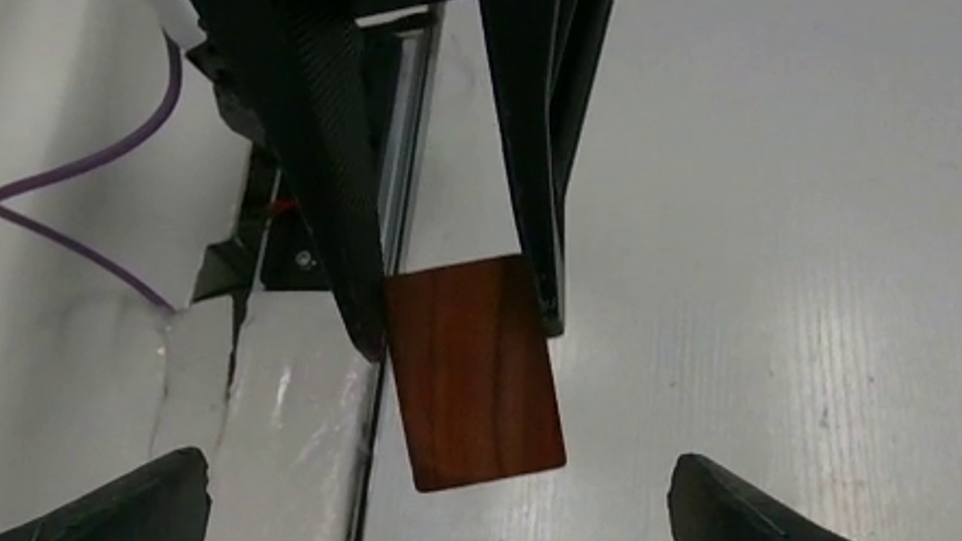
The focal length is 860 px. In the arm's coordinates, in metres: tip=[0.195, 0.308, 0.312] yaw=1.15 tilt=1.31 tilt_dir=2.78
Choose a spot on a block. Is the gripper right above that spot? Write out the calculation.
Block: pixel (476, 372)
Spot straight below the gripper: (457, 492)
Error right in the image ~ 0.006 m
Error up in the image ~ 0.020 m
Image right, in the arm's axes = (cos(yaw), sin(yaw)) = (cos(1.15), sin(1.15)) = (0.408, 0.913)
Image up, in the arm's axes = (-sin(yaw), cos(yaw)) = (-0.913, 0.408)
Move = error right * image right + error up * image up = 0.006 * (0.408, 0.913) + 0.020 * (-0.913, 0.408) = (-0.016, 0.014) m
New position = tip + move = (0.195, 0.308) + (-0.016, 0.014) = (0.179, 0.322) m
Distance to move = sqrt((-0.016)**2 + 0.014**2) = 0.021 m
Lined up (within 0.02 m)? 0.021 >= 0.02, so no
